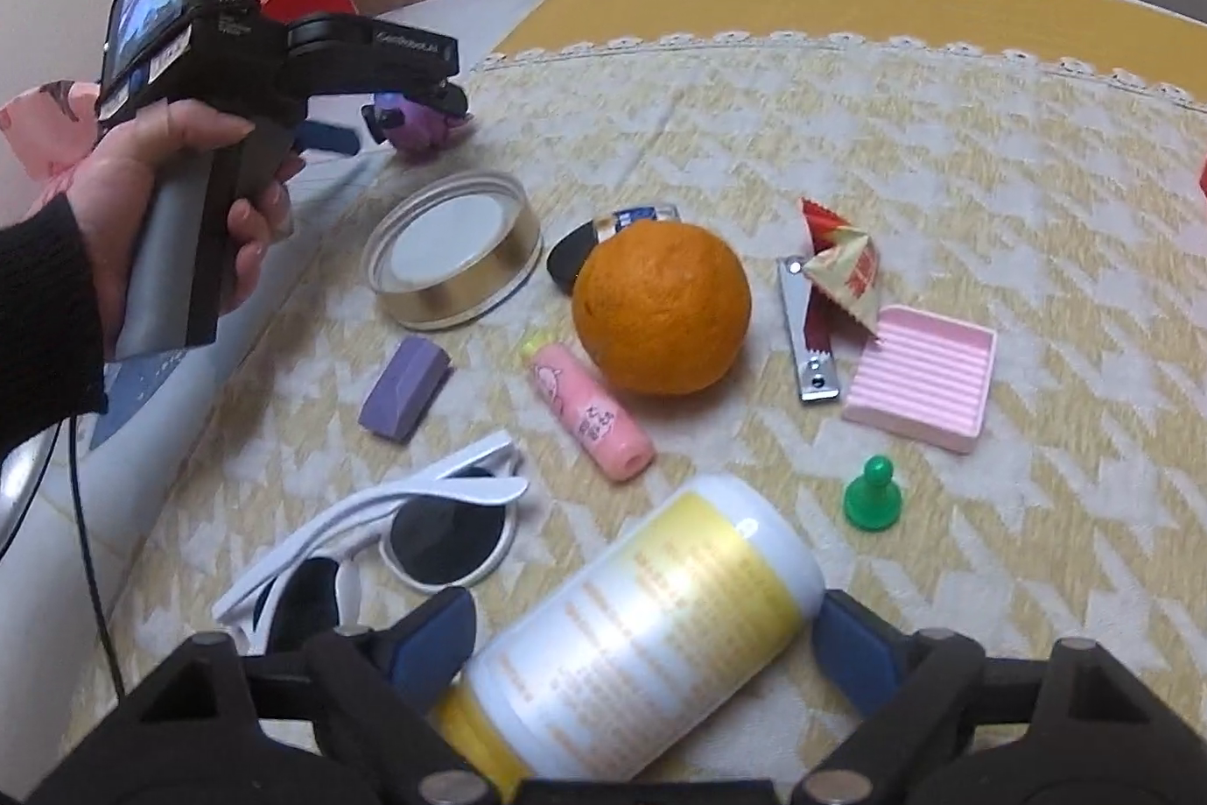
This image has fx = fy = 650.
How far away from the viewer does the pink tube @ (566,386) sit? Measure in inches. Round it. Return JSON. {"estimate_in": 8}
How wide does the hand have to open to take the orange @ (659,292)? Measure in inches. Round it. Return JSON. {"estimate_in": 2}
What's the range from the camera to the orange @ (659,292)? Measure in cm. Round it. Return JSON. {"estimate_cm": 17}
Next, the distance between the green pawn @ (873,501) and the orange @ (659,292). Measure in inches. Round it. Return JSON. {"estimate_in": 3}
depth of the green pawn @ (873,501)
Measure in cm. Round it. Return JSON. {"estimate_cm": 17}
